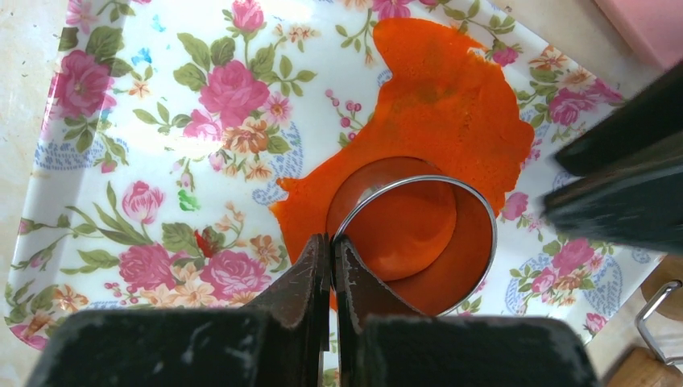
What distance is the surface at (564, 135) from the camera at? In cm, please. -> ~17 cm
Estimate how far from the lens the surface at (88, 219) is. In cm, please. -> ~15 cm
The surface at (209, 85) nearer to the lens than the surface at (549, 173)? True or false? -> True
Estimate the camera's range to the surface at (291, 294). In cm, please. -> ~8 cm
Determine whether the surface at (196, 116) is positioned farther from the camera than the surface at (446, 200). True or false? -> False
